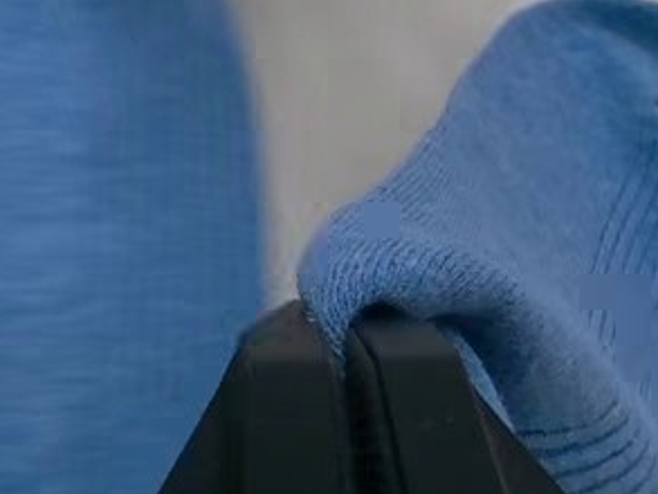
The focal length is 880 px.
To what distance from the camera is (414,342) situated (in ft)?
0.26

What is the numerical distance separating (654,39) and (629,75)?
0.87 inches

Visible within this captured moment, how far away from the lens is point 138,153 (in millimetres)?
187

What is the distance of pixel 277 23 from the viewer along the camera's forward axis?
232 millimetres

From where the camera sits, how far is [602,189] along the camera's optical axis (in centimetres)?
17.8

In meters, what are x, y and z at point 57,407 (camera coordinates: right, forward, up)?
(-0.047, 0.150, -0.028)

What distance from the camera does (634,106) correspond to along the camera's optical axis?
190mm

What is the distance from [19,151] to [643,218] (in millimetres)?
126

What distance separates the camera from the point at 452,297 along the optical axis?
0.10 meters

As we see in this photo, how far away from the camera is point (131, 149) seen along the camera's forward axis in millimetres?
188

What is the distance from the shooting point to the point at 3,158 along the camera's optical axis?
17.6 cm

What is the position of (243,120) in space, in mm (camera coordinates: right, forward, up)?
(-20, 204, 29)

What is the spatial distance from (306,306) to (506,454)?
28mm

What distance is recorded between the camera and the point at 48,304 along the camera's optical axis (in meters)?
0.16

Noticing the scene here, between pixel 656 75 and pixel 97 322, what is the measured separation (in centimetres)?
13.2

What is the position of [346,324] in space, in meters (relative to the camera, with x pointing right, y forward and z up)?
(0.002, 0.087, -0.008)
